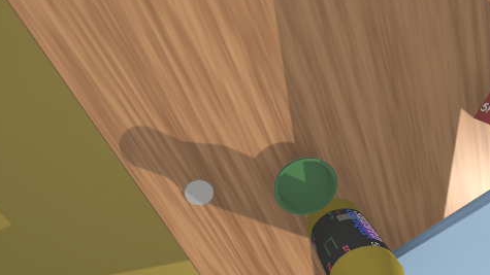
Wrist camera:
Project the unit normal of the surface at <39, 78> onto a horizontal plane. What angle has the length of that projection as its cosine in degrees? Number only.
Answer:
90
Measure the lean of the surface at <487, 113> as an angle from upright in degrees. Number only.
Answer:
0
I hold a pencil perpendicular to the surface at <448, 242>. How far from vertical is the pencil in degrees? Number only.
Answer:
23
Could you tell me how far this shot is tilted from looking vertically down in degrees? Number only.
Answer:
22
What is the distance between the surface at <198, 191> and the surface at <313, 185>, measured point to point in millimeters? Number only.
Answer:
93
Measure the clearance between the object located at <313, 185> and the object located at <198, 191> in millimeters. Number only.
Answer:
48
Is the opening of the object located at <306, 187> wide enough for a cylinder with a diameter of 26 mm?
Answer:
yes
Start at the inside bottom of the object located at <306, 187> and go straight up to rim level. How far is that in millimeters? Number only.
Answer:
9
